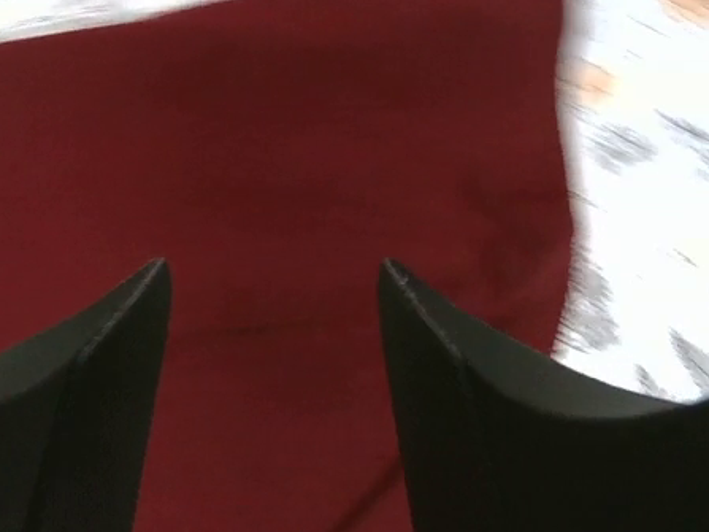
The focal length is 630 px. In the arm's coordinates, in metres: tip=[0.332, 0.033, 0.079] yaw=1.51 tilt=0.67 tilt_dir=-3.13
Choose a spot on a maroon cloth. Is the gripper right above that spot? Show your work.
Maroon cloth: at (279, 140)
Going straight down, the gripper lands at: (286, 211)
Gap right in the image ≈ -0.001 m
Gap up in the image ≈ 0.024 m
Image right, in the arm's axes = (cos(yaw), sin(yaw)) = (cos(1.51), sin(1.51)) = (0.061, 0.998)
Image up, in the arm's axes = (-sin(yaw), cos(yaw)) = (-0.998, 0.061)
Move = gap right * image right + gap up * image up = -0.001 * (0.061, 0.998) + 0.024 * (-0.998, 0.061) = (-0.024, 0.000) m
Goal = tip + move = (0.332, 0.033) + (-0.024, 0.000) = (0.308, 0.033) m
Distance to move = sqrt((-0.024)^2 + 0.000^2) = 0.024 m
Lined up (within 0.02 m)? 0.024 >= 0.02, so no
